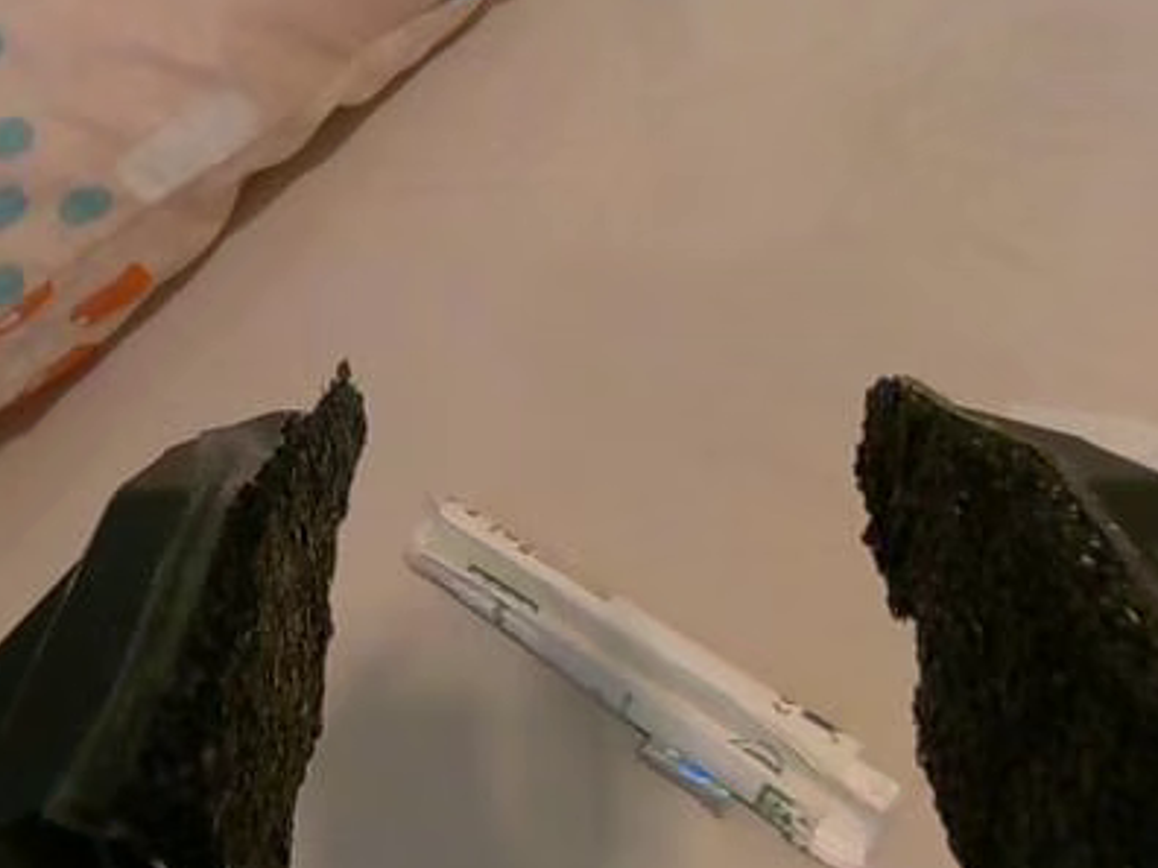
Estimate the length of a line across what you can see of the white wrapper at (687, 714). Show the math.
Physical size ≈ 14.6 cm
Edge pixels: (409, 548), (881, 829)
Size in pixels = √((881 − 409)² + (829 − 548)²) = 549 px
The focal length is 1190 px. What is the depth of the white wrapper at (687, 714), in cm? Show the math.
Depth = focal length × physical size ÷ size in pixels = 1190 × 14.6 ÷ 549 = 31.6 cm
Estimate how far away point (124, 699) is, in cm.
6.4
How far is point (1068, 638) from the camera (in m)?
0.073
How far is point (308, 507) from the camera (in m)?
0.096
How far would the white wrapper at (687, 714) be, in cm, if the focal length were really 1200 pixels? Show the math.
Depth = focal length × physical size ÷ size in pixels = 1200 × 14.6 ÷ 549 = 31.9 cm
